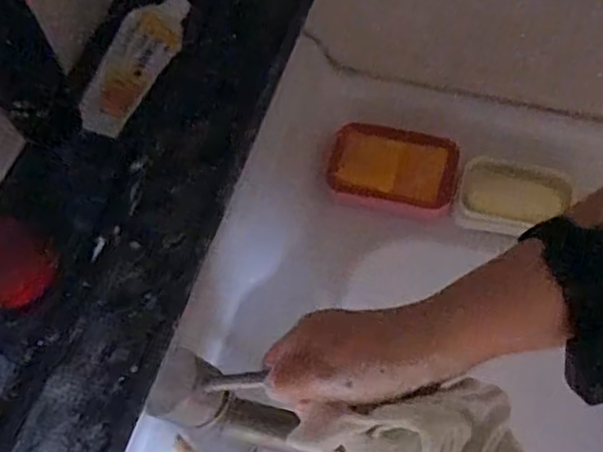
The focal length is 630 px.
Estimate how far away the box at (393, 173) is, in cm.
64.2
